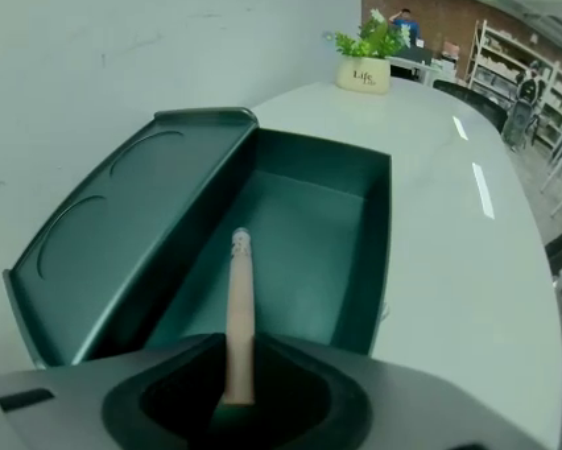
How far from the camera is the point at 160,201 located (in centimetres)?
11.7

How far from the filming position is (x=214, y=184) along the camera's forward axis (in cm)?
13.9

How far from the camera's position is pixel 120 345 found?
3.22 inches

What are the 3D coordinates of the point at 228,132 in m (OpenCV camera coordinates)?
(-0.044, -0.083, 0.165)

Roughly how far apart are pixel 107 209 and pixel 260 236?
0.418 feet

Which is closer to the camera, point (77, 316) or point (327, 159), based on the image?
point (77, 316)

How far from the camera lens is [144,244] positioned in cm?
9.6

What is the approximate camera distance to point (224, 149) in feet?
0.49

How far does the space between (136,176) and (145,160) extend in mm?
22

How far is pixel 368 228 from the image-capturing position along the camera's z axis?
0.546 ft

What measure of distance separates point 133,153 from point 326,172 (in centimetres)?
19.2

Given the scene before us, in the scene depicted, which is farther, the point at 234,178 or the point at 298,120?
the point at 298,120

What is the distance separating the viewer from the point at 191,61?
0.22m

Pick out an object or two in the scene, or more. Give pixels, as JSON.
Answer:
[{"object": "brown back wall", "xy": [453, 15]}]

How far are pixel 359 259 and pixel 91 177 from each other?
0.26 m

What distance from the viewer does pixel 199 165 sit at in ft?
0.45

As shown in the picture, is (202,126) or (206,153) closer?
(206,153)

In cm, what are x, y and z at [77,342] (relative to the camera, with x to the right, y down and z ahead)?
(-10.0, 6.0, 5.8)
